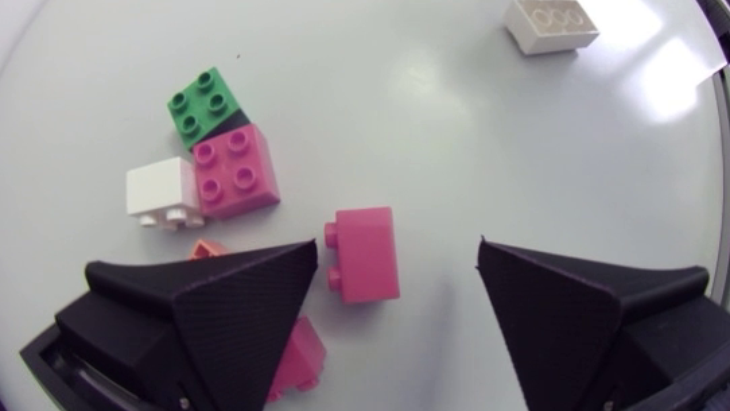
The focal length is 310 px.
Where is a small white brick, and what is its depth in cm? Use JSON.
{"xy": [162, 204], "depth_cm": 9.3}
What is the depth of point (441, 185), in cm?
14.0
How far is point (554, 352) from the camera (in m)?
0.06
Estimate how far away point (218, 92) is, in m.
0.12
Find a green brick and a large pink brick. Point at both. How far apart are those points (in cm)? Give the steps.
Green brick: at (208, 115), depth ≈ 11.8 cm
Large pink brick: at (360, 232), depth ≈ 10.0 cm
Difference in the image plane ≈ 8.5 cm
Depth difference = 11.8 - 10.0 = 1.8 cm
Straight-line distance = √(difference in the image plane² + depth difference²) = √(8.5² + 1.8²) = 8.7 cm
